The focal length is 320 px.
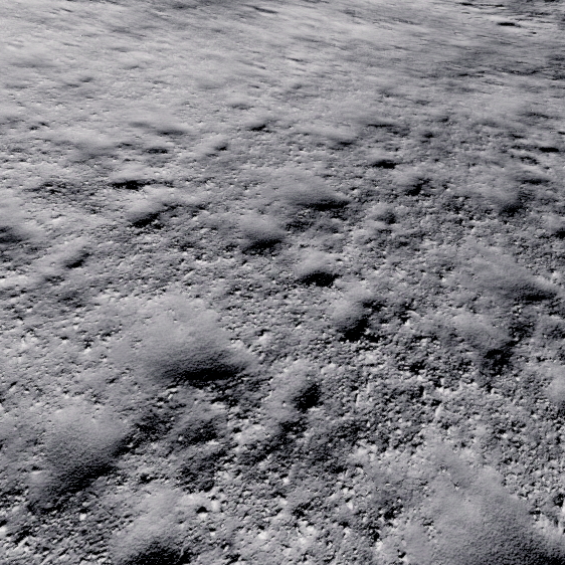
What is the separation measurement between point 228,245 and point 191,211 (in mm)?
1105

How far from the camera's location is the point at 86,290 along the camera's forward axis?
4.73m

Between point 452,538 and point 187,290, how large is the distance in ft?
14.7

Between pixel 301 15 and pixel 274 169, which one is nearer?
pixel 274 169

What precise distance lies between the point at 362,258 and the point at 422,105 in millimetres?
7246

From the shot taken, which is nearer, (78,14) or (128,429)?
(128,429)

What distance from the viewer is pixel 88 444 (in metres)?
3.64

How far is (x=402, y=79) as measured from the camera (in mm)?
11025

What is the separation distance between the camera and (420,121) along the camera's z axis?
9449 millimetres

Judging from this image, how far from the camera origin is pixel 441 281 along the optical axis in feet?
19.3

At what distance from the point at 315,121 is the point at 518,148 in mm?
5807

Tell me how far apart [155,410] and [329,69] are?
37.8ft

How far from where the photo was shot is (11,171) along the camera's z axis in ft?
18.8

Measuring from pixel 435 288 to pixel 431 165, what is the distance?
3988 mm

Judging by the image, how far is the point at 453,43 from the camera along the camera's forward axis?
14.0 metres

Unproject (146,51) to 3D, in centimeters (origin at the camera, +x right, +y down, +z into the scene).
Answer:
(-406, -687, 911)

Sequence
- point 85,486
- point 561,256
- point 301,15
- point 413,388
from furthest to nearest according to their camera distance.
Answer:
point 301,15 → point 561,256 → point 413,388 → point 85,486

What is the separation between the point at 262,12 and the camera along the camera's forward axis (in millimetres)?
12537

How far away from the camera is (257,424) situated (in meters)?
4.04

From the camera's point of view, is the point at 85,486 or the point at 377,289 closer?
the point at 85,486

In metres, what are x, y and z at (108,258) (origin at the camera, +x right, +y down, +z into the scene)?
(-2.85, -0.39, 5.11)

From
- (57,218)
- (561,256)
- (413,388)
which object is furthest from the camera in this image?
(561,256)

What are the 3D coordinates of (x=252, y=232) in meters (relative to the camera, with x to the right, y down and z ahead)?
(-0.56, -0.93, 5.92)
